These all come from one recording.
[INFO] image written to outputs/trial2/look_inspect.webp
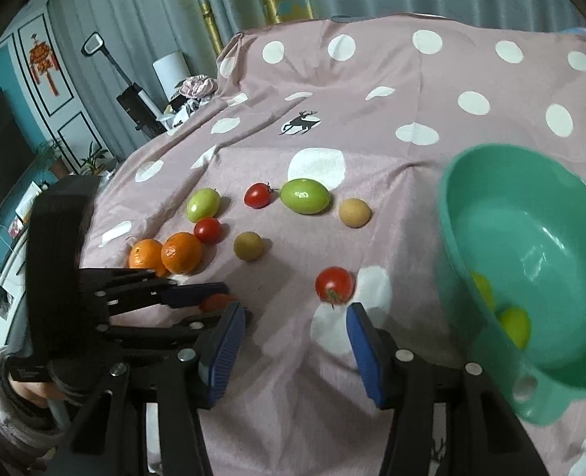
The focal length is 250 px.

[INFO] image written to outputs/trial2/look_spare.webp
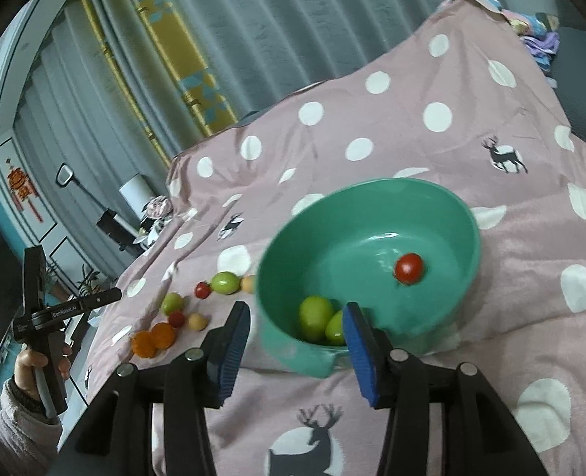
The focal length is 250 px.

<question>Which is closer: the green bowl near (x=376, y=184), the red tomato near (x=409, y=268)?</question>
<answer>the red tomato</answer>
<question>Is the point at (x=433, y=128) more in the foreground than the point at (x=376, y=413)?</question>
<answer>nope</answer>
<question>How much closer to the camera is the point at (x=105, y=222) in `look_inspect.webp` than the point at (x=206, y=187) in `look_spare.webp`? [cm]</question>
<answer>41.7cm</answer>
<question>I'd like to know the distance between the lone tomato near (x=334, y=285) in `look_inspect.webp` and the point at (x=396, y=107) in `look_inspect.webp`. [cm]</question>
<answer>37.4cm</answer>
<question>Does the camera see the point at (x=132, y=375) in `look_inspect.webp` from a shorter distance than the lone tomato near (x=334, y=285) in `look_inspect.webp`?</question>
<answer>yep</answer>
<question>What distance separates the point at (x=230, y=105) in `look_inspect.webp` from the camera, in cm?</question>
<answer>57.1cm</answer>
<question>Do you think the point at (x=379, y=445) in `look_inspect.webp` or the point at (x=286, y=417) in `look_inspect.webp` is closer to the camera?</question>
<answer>the point at (x=379, y=445) in `look_inspect.webp`</answer>
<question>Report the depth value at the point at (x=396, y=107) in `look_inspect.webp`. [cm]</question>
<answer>36.8cm</answer>
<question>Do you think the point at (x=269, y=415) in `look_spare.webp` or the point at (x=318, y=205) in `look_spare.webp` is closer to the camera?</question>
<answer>the point at (x=269, y=415) in `look_spare.webp`</answer>
